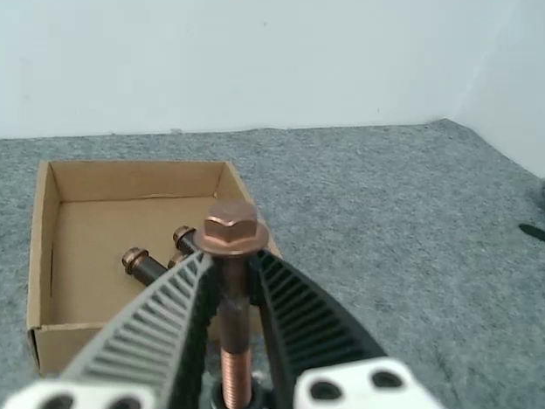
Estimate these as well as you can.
Seen from the camera, the copper bolt at (231, 285) lies at a depth of 4.4in.
Seen from the camera, the spot at pixel (180, 237) lies at a depth of 11.6in.
Seen from the camera, the spot at pixel (300, 204) lies at a depth of 15.7in.
The z-distance from the camera to the spot at pixel (155, 311) is 3.7in.
The depth of the spot at pixel (508, 51) is 23.6in.
